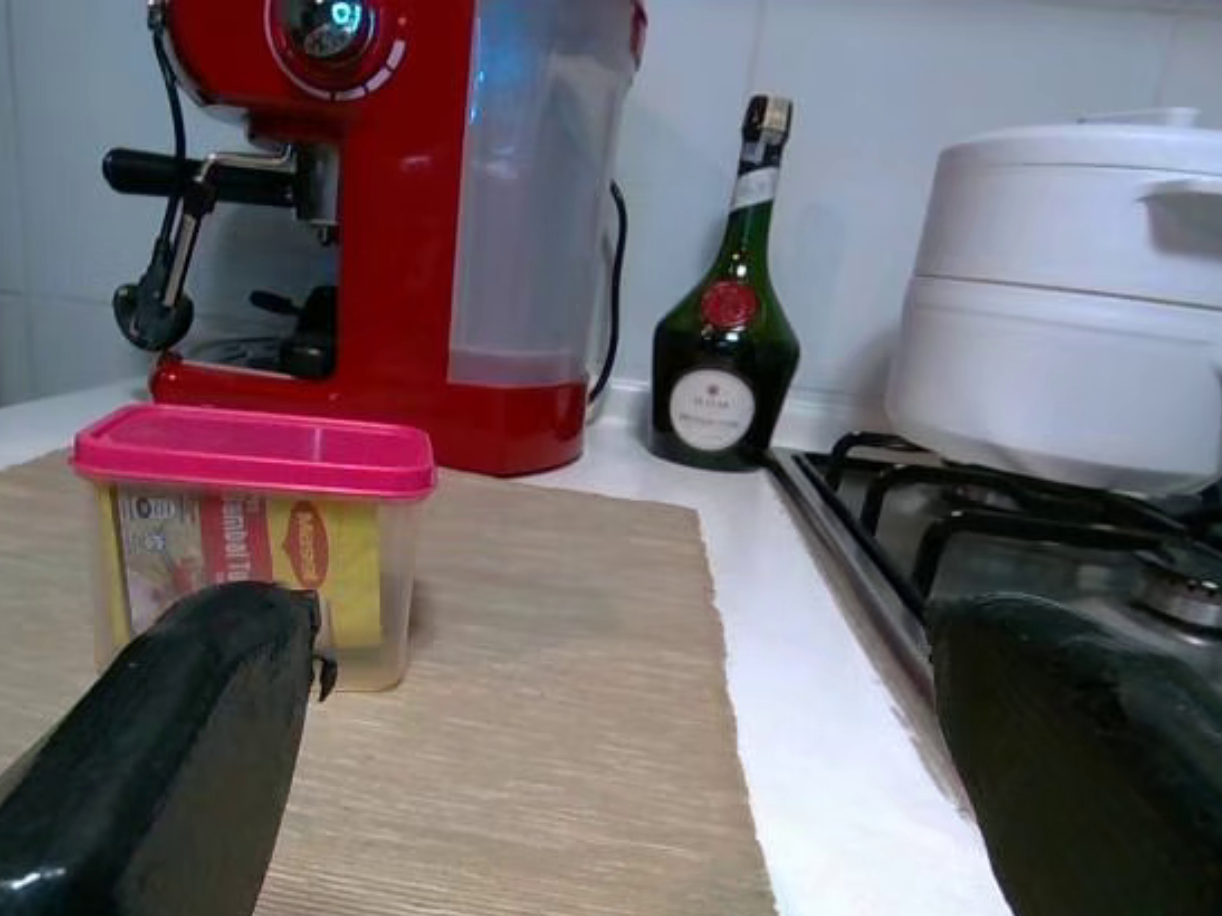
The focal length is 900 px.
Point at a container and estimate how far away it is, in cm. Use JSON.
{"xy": [208, 497], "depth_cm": 22.3}
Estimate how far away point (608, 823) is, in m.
0.203
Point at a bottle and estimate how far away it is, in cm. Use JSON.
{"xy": [724, 347], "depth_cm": 56.9}
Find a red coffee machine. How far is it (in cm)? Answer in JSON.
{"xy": [441, 132], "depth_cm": 45.8}
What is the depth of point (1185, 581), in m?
0.359
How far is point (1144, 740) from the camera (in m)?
0.067
